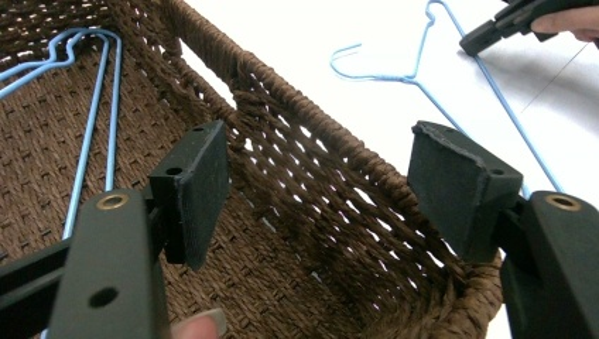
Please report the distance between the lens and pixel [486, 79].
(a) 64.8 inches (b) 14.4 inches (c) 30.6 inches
b
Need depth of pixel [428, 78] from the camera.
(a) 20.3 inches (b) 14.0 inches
b
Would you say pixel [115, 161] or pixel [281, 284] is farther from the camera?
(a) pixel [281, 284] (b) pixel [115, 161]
b
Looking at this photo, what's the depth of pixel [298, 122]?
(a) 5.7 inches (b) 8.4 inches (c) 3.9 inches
a
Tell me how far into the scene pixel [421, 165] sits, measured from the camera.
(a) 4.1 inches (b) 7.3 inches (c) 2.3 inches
a
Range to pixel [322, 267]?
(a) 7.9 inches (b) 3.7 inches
a
